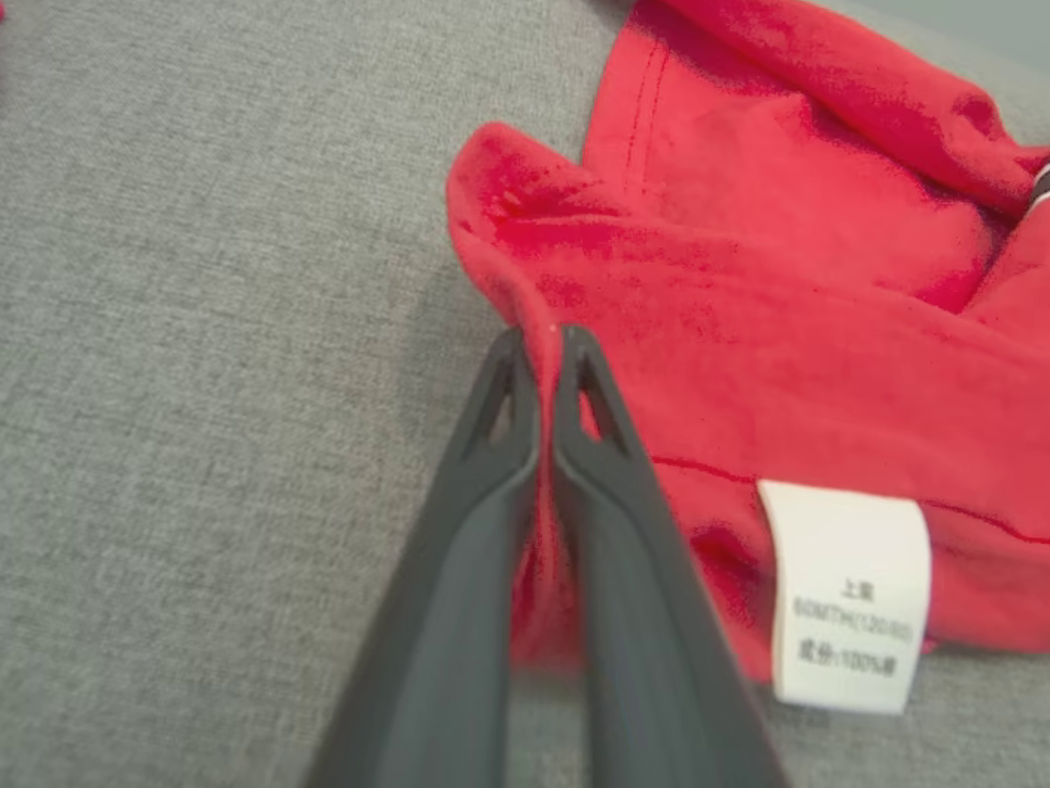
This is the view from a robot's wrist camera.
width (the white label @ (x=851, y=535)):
2 centimetres
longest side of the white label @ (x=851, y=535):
3 centimetres
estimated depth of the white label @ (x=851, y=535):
11 centimetres
